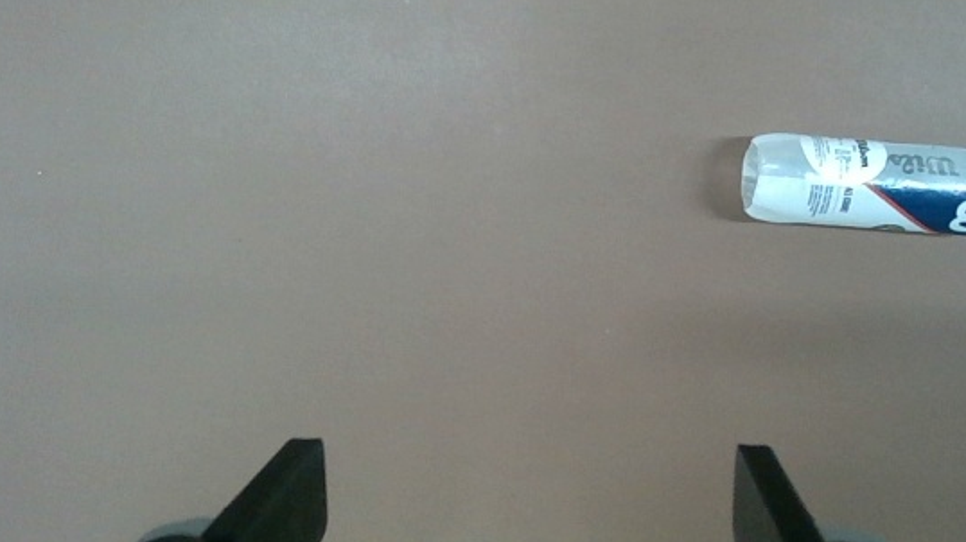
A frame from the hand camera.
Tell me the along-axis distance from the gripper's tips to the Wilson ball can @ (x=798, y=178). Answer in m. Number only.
0.400
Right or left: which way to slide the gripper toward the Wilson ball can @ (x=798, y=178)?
right
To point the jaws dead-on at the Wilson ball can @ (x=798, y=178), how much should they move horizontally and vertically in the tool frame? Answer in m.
0.188 to the right; 0.062 up
